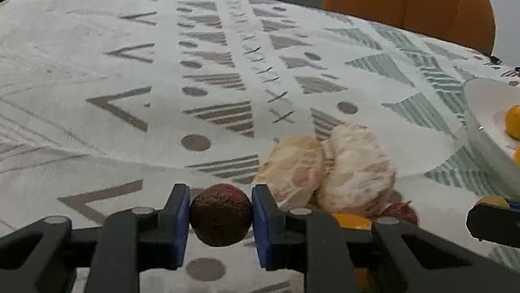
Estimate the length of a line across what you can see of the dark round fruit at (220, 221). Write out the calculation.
Real size ≈ 2.1 cm
Edges: (220, 183), (220, 246)
Size in the image = 246 - 183 = 63 px
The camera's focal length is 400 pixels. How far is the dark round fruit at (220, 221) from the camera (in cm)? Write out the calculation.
Distance = focal length * real size / size in the image = 400 * 2.1 / 63 = 13.3 cm
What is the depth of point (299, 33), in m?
0.440
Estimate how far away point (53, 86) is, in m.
0.268
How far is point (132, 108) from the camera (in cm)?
26.2
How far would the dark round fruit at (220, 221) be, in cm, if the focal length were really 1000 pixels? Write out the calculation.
Distance = focal length * real size / size in the image = 1000 * 2.1 / 63 = 33.3 cm
